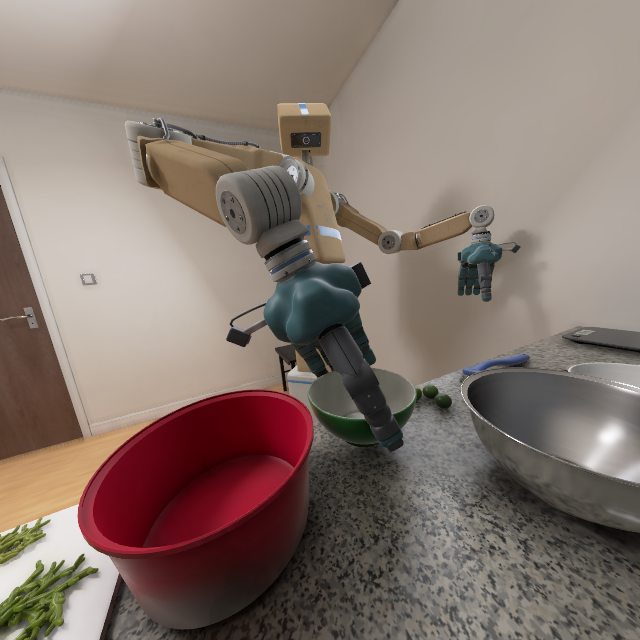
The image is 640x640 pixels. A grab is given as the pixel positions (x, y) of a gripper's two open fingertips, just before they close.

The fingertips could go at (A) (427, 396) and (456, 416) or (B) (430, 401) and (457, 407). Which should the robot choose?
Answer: B

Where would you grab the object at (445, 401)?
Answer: [[427, 403], [458, 408]]

